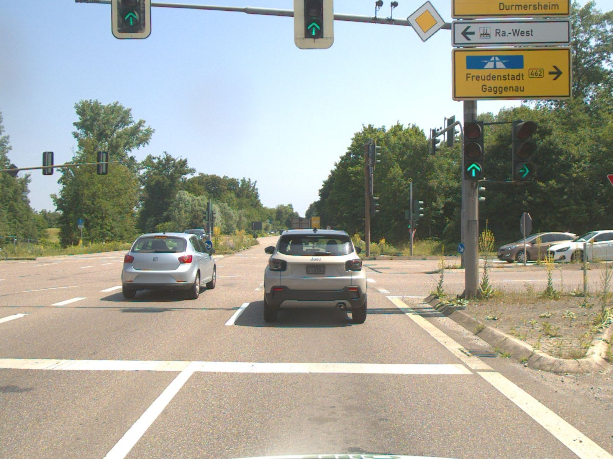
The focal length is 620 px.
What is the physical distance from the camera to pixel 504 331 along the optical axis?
28.7 ft

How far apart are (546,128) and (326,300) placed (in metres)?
46.1

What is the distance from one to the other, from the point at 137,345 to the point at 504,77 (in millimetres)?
8680

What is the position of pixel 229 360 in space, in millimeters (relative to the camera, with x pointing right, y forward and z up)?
(-919, 7418, -1489)

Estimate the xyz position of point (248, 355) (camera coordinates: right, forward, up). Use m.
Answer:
(-0.71, 7.71, -1.50)

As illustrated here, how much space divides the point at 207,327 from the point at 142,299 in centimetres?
404

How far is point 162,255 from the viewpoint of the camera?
13.2 m

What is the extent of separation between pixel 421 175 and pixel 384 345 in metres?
52.3

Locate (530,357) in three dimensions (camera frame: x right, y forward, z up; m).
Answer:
(2.68, 7.36, -1.47)

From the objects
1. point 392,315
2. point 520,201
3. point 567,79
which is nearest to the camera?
point 392,315

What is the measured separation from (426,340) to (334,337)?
4.34 feet

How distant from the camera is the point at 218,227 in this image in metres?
43.3

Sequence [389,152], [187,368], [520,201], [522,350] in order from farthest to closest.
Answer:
[389,152] → [520,201] → [522,350] → [187,368]

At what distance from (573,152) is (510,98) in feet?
131

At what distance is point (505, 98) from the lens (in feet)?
40.9

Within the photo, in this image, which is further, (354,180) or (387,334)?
(354,180)

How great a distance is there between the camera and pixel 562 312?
10449 mm

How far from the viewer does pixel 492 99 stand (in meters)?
12.5

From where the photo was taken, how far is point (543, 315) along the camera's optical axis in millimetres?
10169

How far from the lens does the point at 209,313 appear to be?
11575 millimetres

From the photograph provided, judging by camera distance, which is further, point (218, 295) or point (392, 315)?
point (218, 295)

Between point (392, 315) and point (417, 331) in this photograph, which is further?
point (392, 315)

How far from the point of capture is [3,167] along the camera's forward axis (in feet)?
122
